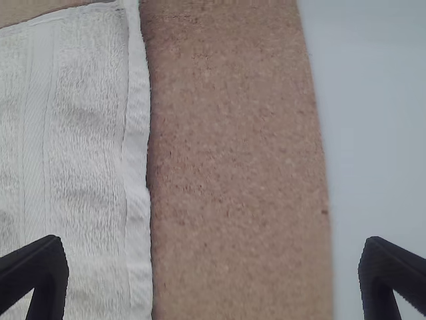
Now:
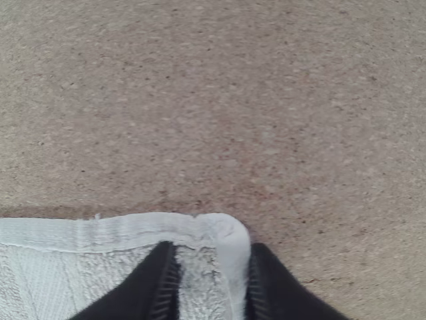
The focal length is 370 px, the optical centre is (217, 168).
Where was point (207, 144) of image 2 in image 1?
out of view
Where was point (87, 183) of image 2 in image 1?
out of view
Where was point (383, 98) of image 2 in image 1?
out of view
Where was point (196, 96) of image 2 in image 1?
out of view
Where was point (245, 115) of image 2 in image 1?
out of view
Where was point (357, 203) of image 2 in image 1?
out of view
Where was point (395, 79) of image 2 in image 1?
out of view
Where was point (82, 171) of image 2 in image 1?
out of view
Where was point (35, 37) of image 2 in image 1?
out of view
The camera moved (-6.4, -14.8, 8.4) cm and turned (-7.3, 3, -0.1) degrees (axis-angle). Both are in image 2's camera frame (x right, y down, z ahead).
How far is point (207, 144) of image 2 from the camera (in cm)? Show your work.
Match in image 1: out of view, so can't triangulate
Depth ≈ 10.3 cm
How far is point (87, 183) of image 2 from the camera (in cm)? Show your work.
Match in image 1: out of view, so can't triangulate
Depth ≈ 10.4 cm
